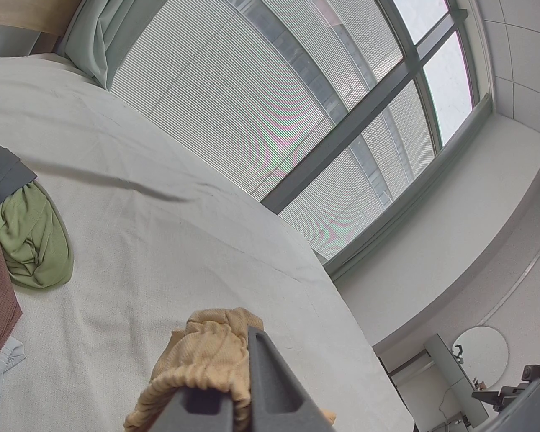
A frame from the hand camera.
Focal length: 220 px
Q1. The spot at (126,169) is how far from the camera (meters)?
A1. 0.46 m.

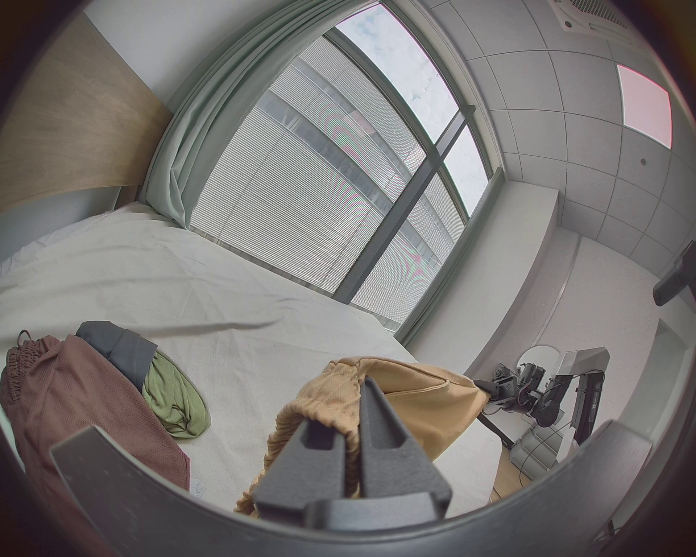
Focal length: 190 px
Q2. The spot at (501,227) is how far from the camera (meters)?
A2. 1.88 m.

